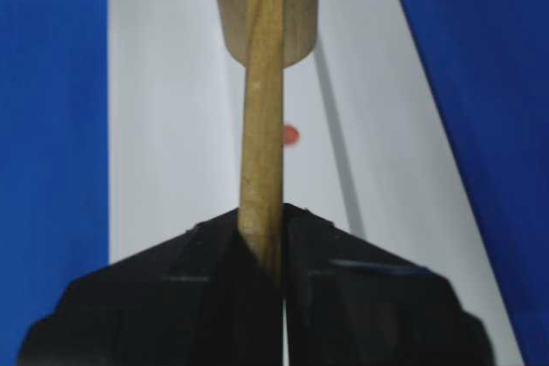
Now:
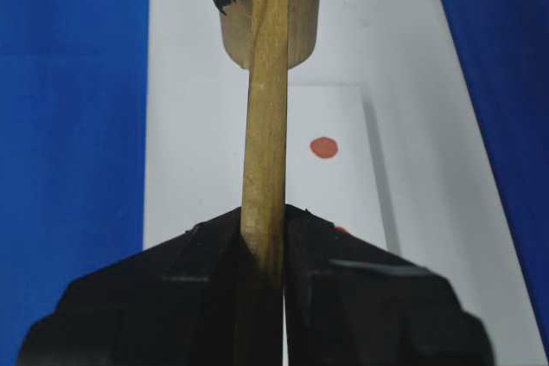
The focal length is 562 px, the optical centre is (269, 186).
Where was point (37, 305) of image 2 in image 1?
[21, 203]
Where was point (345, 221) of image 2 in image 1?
[301, 120]
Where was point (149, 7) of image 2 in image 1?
out of view
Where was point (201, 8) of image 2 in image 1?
out of view
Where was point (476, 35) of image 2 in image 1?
out of view
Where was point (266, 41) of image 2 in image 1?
moved
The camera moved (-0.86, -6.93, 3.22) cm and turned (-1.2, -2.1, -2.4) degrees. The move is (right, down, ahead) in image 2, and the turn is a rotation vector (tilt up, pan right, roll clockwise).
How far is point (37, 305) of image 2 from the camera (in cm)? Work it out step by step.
Match in image 1: (21, 203)
Lens distortion: small
Corrected for the turn = (21, 203) rotated by (1.2, 2.1, 2.4) degrees = (45, 181)
Parallax in y = 181 - 305 = -124 px
Pixels from centre = 181 - 186 = -5 px
Depth = (focal length * move down - pixels from centre * move ahead) / parallax = (562 * (-6.93) - (-5) * 3.22) / (-124) = (-3894.66 - (-16.1)) / (-124) = -3878.56 / (-124) = 31.3 cm
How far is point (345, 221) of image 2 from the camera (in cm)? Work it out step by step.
Match in image 1: (301, 120)
Lens distortion: small
Corrected for the turn = (301, 120) rotated by (1.2, 2.1, 2.4) degrees = (325, 110)
Parallax in y = 110 - 221 = -111 px
Pixels from centre = 110 - 186 = -76 px
Depth = (focal length * move down - pixels from centre * move ahead) / parallax = (562 * (-6.93) - (-76) * 3.22) / (-111) = (-3894.66 - (-244.72)) / (-111) = -3649.94 / (-111) = 32.9 cm
